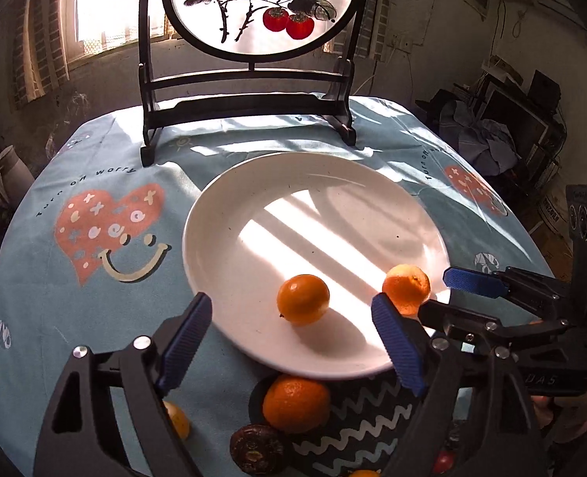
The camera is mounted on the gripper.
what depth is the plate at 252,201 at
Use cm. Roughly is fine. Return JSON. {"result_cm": 26}
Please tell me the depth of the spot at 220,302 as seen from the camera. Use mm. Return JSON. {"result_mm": 169}
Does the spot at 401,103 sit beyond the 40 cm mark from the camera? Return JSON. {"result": true}
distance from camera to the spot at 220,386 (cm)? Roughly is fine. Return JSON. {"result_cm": 15}
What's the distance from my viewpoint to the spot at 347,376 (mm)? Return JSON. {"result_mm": 133}
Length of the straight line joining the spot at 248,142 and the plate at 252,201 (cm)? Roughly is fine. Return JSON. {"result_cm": 14}
